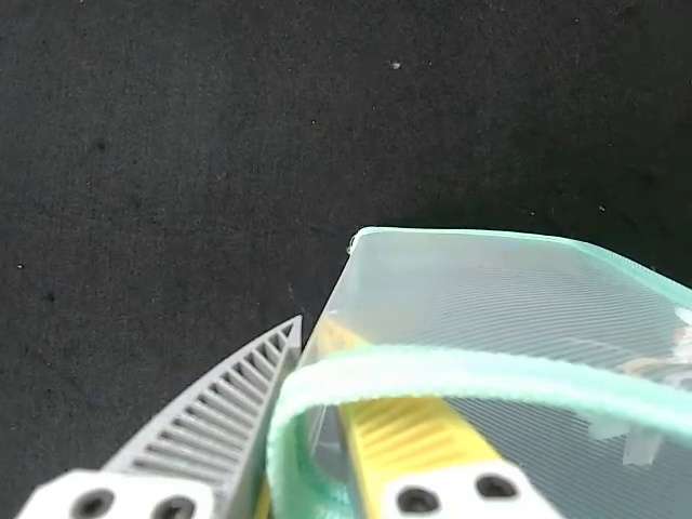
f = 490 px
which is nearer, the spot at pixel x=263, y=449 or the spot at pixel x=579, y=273 Should be the spot at pixel x=263, y=449.
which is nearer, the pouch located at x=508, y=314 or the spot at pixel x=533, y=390 Should be the spot at pixel x=533, y=390.
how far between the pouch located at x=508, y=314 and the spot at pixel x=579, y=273 roughly 4 cm
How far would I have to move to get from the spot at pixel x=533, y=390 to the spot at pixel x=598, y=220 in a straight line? approx 16 cm
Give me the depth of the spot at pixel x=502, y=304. I'd say 21 cm.
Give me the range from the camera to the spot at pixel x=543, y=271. It's roughly 21 cm from the lens.
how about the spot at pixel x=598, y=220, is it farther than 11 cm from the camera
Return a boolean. true
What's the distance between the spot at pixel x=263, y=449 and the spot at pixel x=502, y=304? Best guess: 14 cm.
